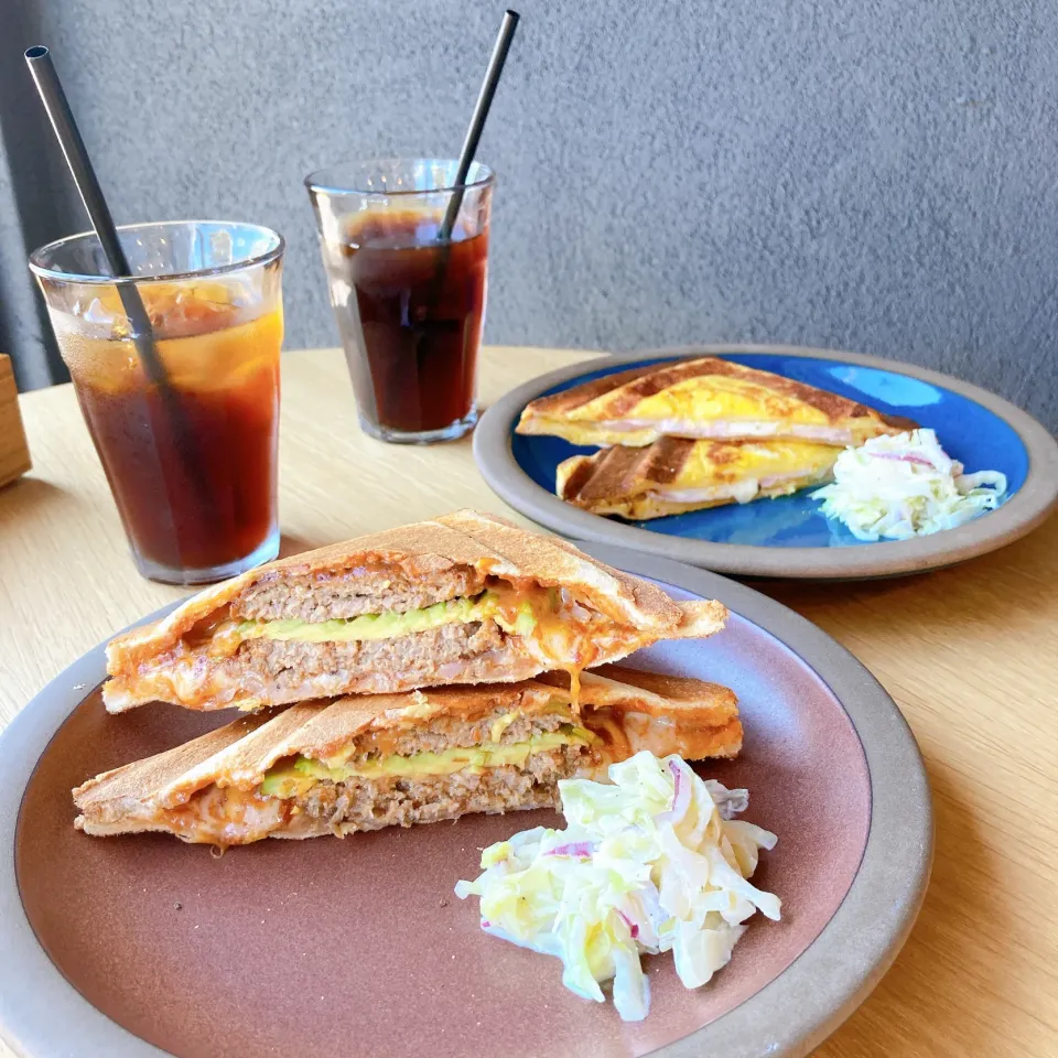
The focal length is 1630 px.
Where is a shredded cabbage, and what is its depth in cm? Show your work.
Pixel: (629, 881)
Edge pixels: (482, 918), (775, 841)
Span in pixels = √((775 - 482)² + (918 - 841)²) = 303 px
Real span ≈ 7.1 cm
Depth = focal length × real span / span in pixels = 1630 × 7.1 / 303 = 38.2 cm
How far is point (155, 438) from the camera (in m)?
0.511
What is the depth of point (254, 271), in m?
0.506
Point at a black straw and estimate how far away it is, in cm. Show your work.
Pixel: (111, 249)
Edge pixels: (32, 47), (207, 500)
Span in pixels = √((207 - 32)² + (500 - 47)²) = 486 px
Real span ≈ 14.5 cm
Depth = focal length × real span / span in pixels = 1630 × 14.5 / 486 = 48.6 cm
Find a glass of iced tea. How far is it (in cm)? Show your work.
Pixel: (195, 392)
Edge pixels: (149, 224), (215, 578)
Span in pixels = √((215 - 149)² + (578 - 224)²) = 360 px
Real span ≈ 11.4 cm
Depth = focal length × real span / span in pixels = 1630 × 11.4 / 360 = 51.6 cm
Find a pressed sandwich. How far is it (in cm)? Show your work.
Pixel: (410, 759)
Edge pixels: (79, 809), (735, 704)
Span in pixels = √((735 - 79)² + (809 - 704)²) = 664 px
Real span ≈ 17.5 cm
Depth = focal length × real span / span in pixels = 1630 × 17.5 / 664 = 43.0 cm
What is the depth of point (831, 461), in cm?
63.0
